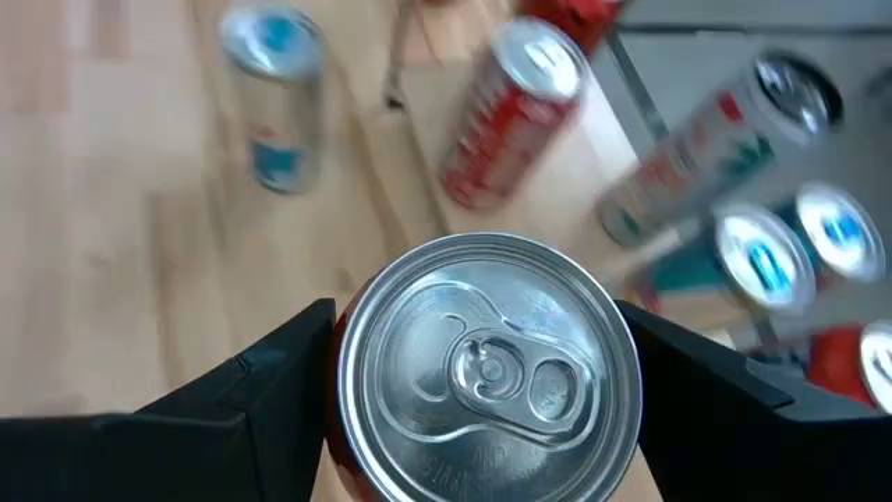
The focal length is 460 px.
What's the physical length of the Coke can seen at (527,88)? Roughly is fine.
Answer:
13 cm
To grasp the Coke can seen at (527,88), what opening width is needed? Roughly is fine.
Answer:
5 cm
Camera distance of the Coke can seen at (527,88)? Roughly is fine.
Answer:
23 cm
